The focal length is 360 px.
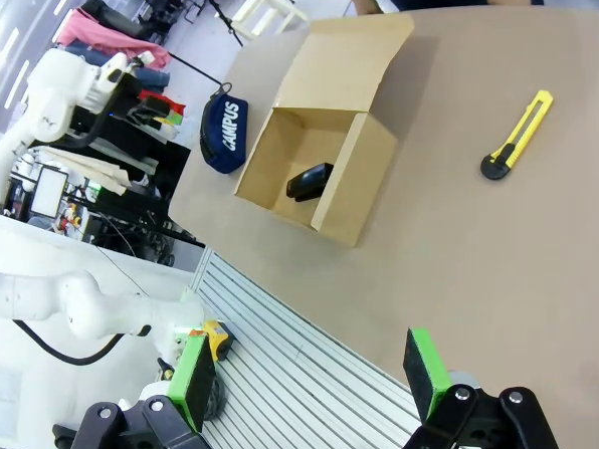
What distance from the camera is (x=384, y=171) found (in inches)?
21.15

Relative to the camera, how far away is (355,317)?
0.504 meters

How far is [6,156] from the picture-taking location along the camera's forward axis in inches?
21.56

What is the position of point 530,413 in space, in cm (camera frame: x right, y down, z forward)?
(7.2, 5.9, 8.7)

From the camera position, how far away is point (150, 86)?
5.779 ft

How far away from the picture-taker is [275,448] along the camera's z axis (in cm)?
68.6

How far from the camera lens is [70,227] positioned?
300.5 cm

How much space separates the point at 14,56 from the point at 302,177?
239.10 inches

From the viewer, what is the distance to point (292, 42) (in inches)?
33.73

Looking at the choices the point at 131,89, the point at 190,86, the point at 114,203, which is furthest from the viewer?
the point at 190,86

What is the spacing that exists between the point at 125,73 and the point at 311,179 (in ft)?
1.431

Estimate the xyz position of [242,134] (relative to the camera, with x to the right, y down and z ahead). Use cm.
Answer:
(-13.8, -22.0, 86.0)

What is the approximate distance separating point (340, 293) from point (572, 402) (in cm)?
35.7

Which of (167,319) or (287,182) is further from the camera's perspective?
(167,319)

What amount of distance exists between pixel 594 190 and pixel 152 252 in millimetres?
3457

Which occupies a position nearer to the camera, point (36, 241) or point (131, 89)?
point (131, 89)

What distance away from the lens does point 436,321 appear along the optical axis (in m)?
0.417

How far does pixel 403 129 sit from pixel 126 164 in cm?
182.4

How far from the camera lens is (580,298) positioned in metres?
0.299

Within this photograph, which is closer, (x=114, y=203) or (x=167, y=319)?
(x=167, y=319)

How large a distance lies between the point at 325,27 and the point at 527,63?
1.248ft

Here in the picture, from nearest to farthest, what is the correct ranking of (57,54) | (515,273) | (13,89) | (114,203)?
1. (515,273)
2. (57,54)
3. (114,203)
4. (13,89)

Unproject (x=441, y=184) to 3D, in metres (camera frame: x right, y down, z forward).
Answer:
(0.192, -0.055, 0.466)
